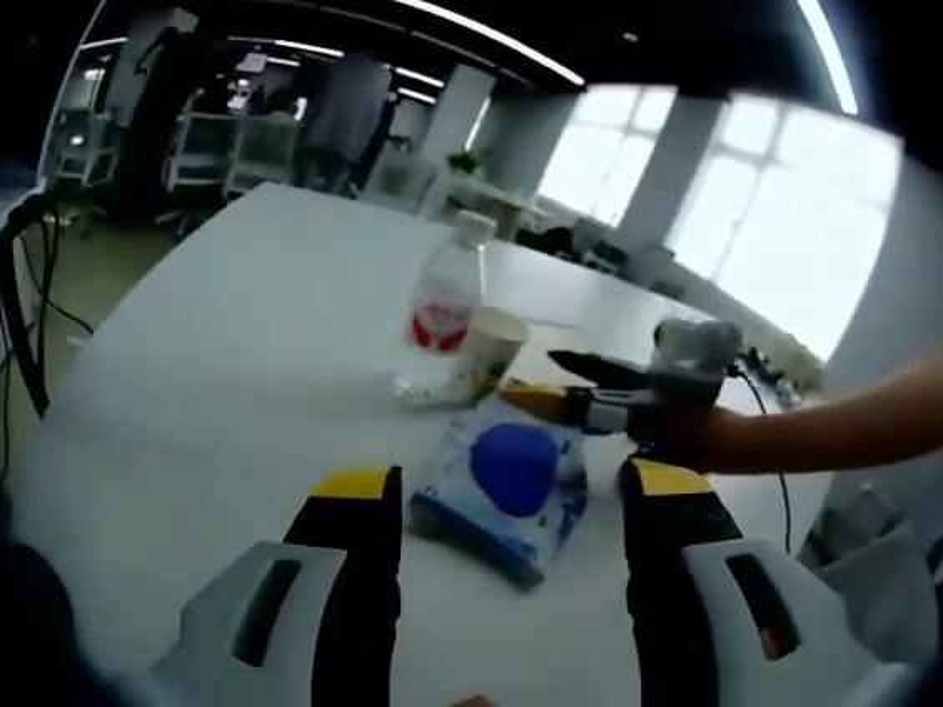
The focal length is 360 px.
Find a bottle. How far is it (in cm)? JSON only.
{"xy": [451, 289], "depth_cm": 27.5}
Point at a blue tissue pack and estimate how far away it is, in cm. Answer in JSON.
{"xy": [503, 494], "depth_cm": 24.6}
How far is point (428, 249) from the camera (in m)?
0.777
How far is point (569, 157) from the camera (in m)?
4.135
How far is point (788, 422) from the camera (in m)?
0.231
